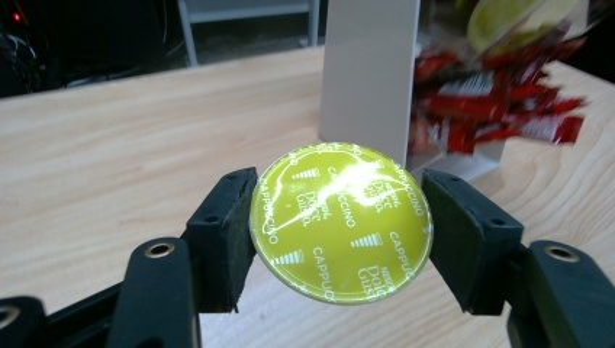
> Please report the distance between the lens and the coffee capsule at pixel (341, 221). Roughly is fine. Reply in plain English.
8 cm from the camera.
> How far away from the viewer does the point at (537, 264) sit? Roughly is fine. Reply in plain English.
Maybe 6 cm.
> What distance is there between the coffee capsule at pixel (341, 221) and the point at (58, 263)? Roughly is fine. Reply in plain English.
About 23 cm apart.
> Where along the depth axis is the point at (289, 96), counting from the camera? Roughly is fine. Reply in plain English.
It's 39 cm away.
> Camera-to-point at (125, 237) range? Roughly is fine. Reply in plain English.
Roughly 23 cm.
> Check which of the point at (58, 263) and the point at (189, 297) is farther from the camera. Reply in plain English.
That would be the point at (58, 263).
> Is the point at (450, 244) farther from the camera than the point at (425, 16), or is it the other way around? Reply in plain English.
The point at (425, 16) is the farther one.
